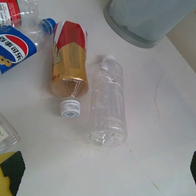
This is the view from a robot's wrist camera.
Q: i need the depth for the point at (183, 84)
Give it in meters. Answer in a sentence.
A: Looking through the camera, the point at (183, 84) is about 0.524 meters away.
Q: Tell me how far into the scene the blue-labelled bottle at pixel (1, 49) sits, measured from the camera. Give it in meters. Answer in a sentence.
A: Relative to the camera, the blue-labelled bottle at pixel (1, 49) sits at a depth of 0.257 meters.
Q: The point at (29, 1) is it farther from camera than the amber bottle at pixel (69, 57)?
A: Yes.
